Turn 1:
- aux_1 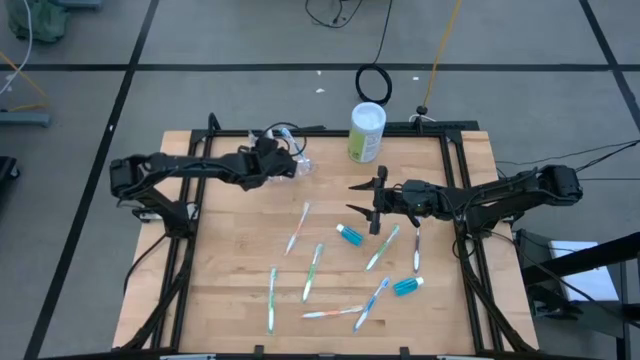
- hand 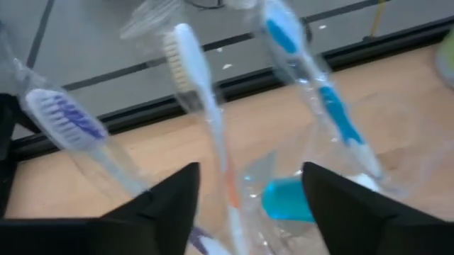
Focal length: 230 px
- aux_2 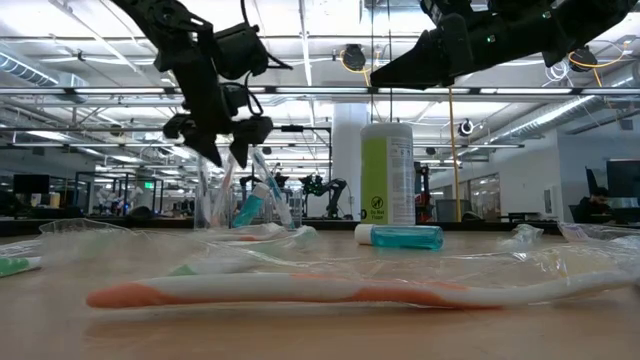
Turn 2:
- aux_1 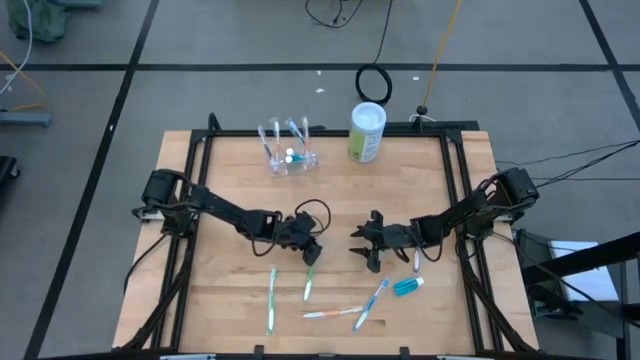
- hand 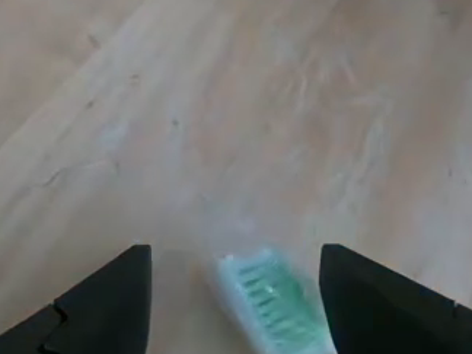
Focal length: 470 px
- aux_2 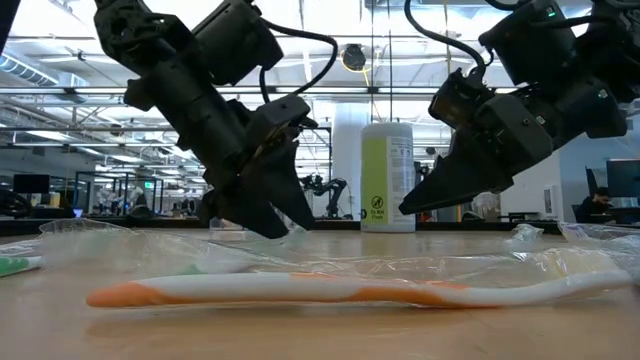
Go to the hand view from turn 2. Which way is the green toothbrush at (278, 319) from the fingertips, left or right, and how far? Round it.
1 cm to the right
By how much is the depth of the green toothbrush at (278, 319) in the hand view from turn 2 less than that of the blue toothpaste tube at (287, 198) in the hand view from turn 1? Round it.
6 cm
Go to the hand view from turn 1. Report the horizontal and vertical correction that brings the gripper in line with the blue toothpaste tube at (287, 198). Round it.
3 cm to the right, 5 cm down
